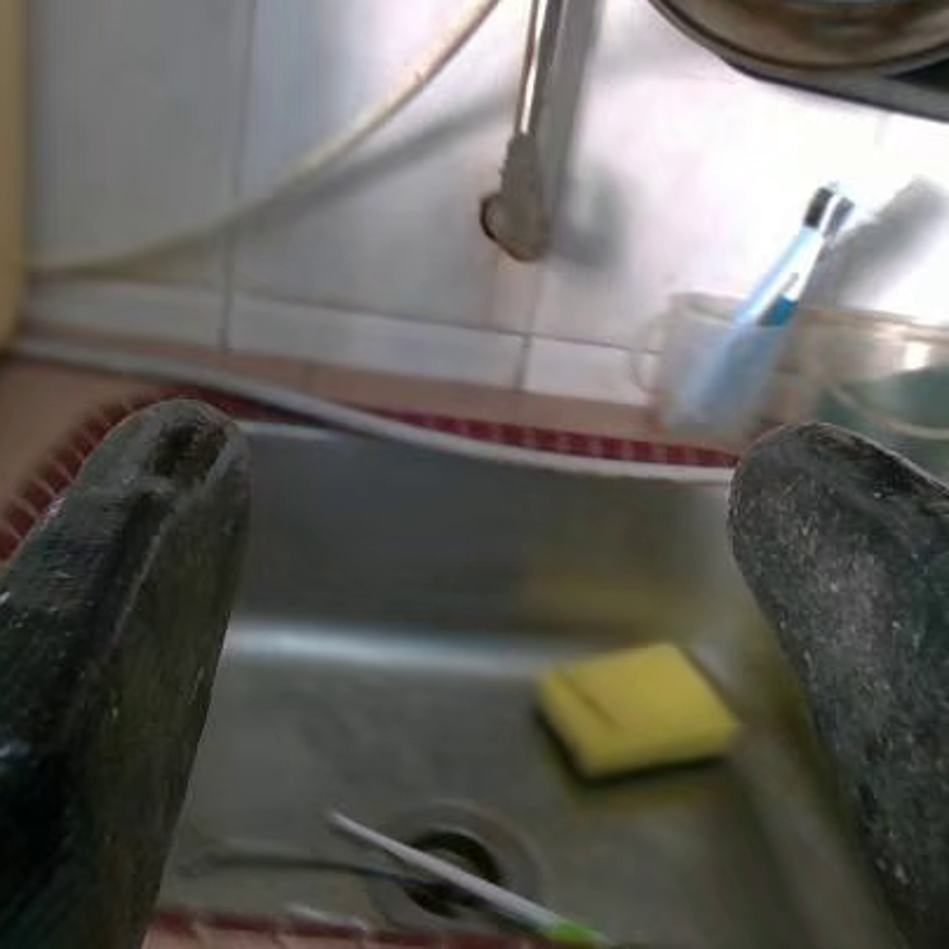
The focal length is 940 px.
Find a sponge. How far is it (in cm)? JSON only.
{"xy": [635, 708], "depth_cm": 52.1}
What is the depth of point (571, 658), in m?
0.565
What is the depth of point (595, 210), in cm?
57.5
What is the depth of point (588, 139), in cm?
56.0
